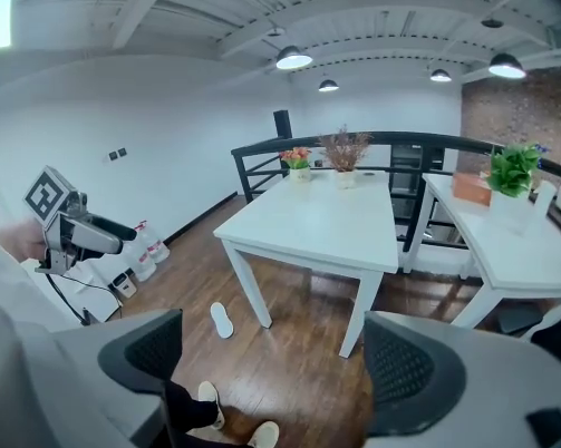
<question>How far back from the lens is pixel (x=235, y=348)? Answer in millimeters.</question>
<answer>905 mm</answer>
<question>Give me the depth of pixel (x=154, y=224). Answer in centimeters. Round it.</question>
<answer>207 cm</answer>
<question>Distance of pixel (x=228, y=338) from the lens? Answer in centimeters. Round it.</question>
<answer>97 cm</answer>
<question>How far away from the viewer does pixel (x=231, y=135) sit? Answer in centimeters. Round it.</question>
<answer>324 cm</answer>
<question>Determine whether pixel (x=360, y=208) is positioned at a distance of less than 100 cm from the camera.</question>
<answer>yes</answer>
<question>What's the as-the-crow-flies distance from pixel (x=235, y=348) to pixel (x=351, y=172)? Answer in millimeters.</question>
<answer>1221 mm</answer>
